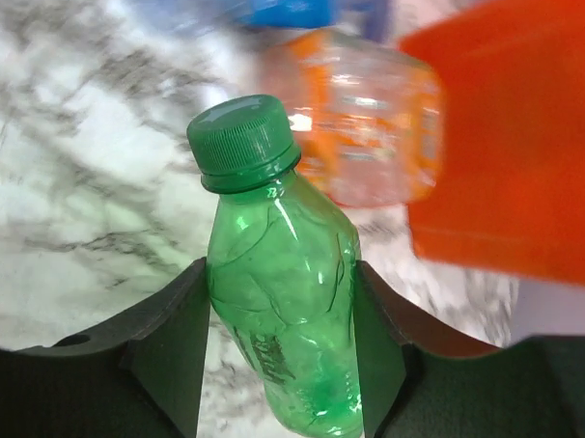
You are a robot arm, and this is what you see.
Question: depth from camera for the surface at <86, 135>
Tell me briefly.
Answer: Seen from the camera, the surface at <86, 135> lies at a depth of 19.6cm.

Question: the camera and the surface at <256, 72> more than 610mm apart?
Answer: no

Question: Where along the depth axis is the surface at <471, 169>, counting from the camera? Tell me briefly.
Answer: Relative to the camera, the surface at <471, 169> sits at a depth of 32.8cm.

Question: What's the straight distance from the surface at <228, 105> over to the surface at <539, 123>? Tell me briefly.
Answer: The surface at <228, 105> and the surface at <539, 123> sit about 26.4cm from each other.

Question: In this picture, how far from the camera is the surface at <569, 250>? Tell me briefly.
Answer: The estimated depth of the surface at <569, 250> from the camera is 28.8cm.

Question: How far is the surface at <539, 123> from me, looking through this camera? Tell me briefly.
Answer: Along the camera's viewing axis, the surface at <539, 123> is 27.8cm out.

